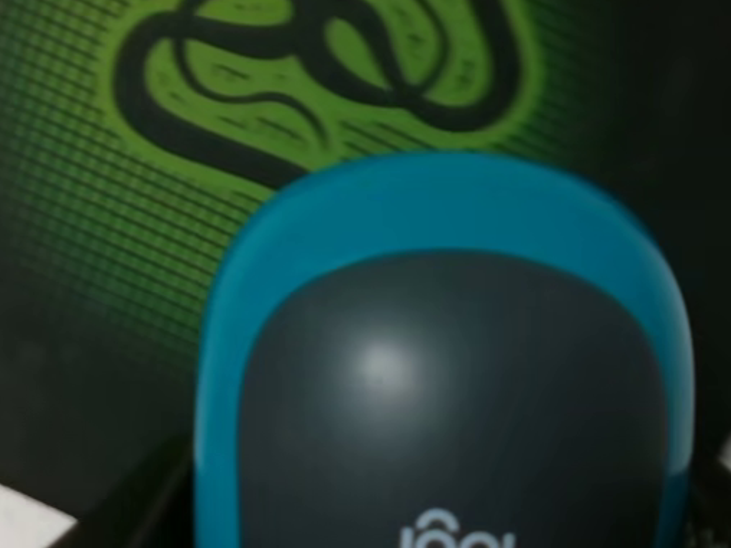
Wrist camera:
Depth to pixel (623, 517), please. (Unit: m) 0.090 m.
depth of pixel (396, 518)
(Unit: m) 0.086 m.
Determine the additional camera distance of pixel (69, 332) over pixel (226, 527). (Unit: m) 0.126 m.
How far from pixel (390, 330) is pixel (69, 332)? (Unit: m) 0.153 m.
